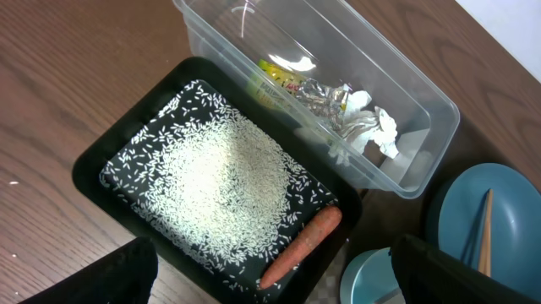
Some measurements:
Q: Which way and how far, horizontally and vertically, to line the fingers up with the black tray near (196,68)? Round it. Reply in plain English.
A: Slide 9 centimeters left and 2 centimeters up.
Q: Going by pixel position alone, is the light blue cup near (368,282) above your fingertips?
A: No.
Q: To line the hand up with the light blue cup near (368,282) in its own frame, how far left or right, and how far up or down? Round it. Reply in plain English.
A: You'd move 11 centimeters right and 19 centimeters down.
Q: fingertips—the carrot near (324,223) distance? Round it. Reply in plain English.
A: approx 24 centimeters
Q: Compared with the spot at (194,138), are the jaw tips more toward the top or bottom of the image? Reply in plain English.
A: The jaw tips are nearer the bottom of the image than the spot at (194,138).
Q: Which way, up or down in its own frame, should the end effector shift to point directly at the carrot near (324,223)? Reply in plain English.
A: It's down in the gripper's frame.
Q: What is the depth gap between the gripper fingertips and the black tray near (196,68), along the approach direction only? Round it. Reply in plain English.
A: Approx. 26 centimeters.
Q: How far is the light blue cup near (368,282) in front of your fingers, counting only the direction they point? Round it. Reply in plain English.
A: About 14 centimeters, forward only.
